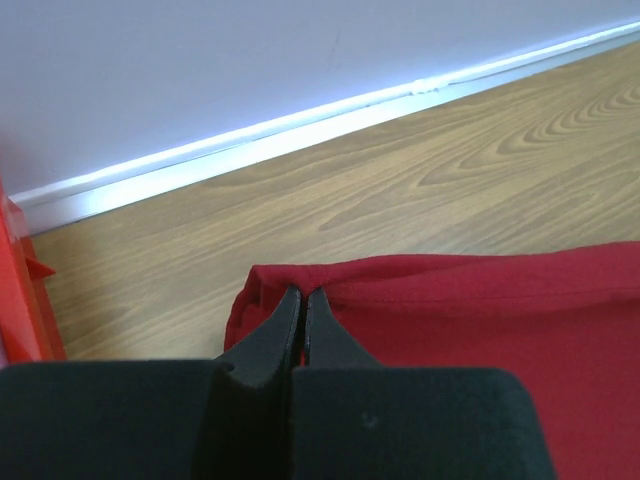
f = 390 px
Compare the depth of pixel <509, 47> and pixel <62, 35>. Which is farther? Pixel <509, 47> is more distant.
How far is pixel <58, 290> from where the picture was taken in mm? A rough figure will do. The depth is 259 millimeters.
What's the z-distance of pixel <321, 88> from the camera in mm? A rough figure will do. Depth: 330 millimeters.
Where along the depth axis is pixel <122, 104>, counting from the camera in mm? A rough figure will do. It's 252 millimeters away.
